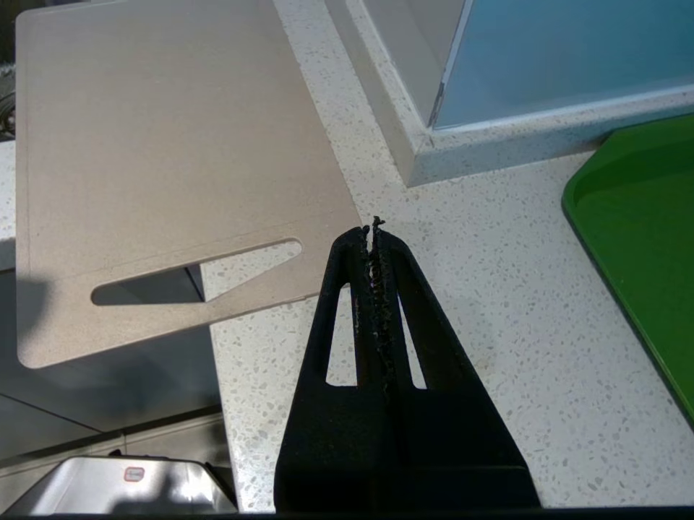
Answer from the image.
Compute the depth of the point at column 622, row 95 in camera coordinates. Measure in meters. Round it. 0.38m.
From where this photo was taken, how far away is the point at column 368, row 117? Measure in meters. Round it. 0.41m.
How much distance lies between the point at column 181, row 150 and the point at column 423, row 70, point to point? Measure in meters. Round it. 0.20m.
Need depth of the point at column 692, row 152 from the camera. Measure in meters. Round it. 0.39m.
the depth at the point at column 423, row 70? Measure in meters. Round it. 0.33m.
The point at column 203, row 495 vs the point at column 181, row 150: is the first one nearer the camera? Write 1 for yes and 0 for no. 0
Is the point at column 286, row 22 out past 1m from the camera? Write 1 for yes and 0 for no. 0
